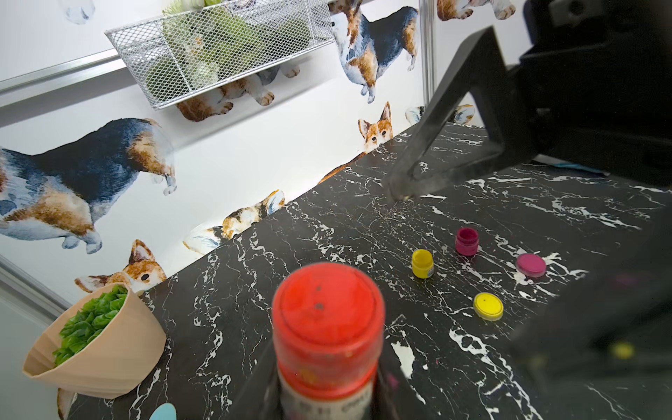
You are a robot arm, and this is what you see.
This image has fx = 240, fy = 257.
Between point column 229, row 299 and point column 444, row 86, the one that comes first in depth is point column 444, row 86.
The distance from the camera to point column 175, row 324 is 45.9 centimetres.
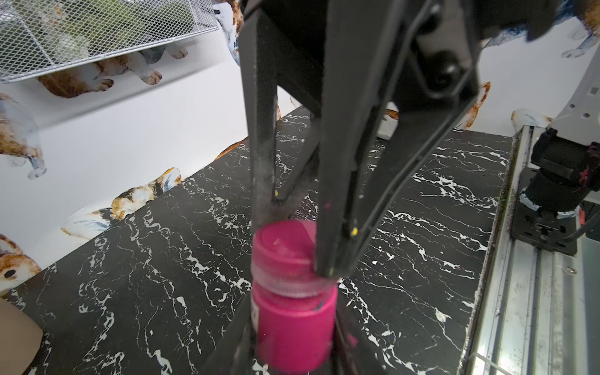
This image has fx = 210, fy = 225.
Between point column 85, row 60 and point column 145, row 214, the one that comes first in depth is point column 85, row 60.
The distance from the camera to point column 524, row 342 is 25.8 centimetres.
